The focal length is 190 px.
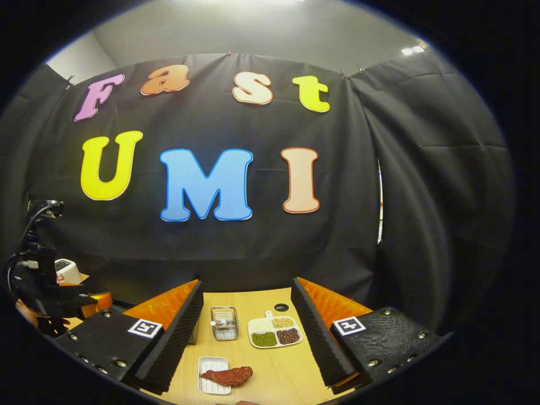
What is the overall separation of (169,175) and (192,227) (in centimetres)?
24.3

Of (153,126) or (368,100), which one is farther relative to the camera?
(368,100)

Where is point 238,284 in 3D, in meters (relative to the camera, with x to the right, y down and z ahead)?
(-0.121, 0.391, 0.674)

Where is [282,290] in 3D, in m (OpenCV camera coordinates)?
(0.066, 0.424, 0.689)

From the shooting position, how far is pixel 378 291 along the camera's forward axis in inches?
27.36

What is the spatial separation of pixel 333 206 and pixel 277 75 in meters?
0.790

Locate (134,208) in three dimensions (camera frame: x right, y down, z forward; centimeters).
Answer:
(-51.7, 2.5, 54.9)

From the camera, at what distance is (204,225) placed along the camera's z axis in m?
0.639

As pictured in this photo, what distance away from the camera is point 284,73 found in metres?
0.723

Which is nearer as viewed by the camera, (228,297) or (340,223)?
(228,297)

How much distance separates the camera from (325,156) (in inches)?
30.36

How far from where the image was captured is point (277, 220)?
28.20 inches

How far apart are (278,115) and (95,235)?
1001 mm

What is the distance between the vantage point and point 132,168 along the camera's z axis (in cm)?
53.7

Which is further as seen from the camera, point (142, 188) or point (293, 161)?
point (293, 161)

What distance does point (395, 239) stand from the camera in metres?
0.644

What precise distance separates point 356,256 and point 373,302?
1.066 ft

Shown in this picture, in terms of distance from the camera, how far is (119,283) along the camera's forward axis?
514mm

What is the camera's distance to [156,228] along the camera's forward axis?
0.582m

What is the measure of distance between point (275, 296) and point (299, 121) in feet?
2.814

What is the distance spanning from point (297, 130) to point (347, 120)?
0.317m
